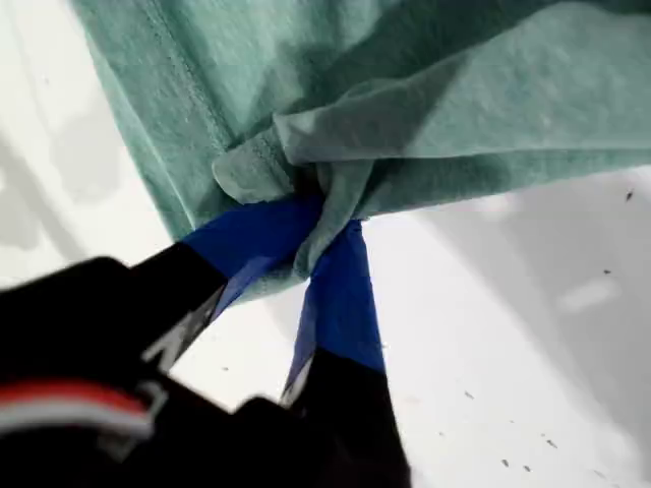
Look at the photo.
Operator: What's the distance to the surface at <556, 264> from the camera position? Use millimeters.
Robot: about 164 mm
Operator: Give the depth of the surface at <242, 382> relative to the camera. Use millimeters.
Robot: about 310 mm
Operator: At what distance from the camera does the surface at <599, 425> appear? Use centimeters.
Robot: about 18.3 cm
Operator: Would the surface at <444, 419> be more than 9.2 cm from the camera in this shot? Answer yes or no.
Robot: yes
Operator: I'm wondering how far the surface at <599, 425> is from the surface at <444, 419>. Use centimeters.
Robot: about 6.6 cm
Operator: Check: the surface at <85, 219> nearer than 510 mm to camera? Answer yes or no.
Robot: yes
